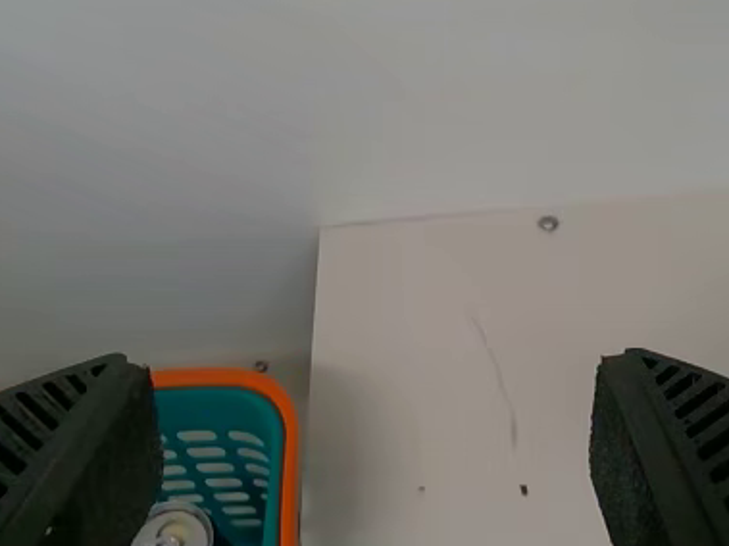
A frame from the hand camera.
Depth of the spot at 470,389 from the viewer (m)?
0.461 m.
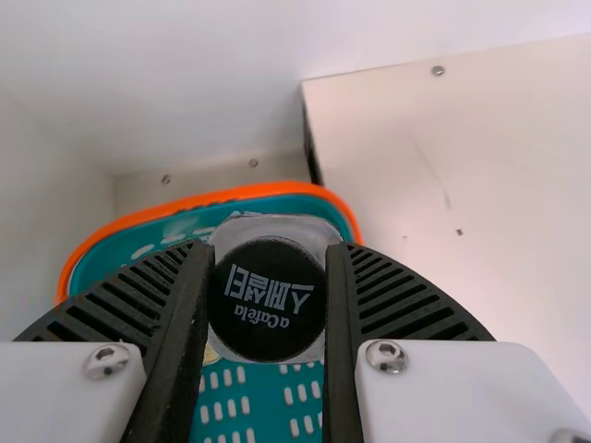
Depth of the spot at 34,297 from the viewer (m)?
0.387 m.
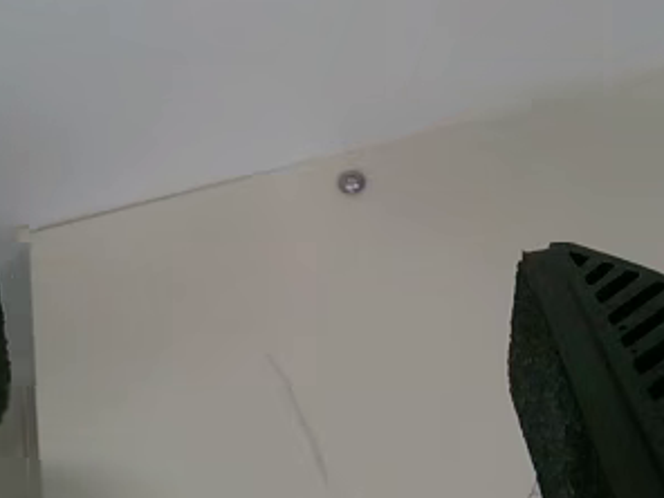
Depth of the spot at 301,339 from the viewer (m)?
0.408 m.
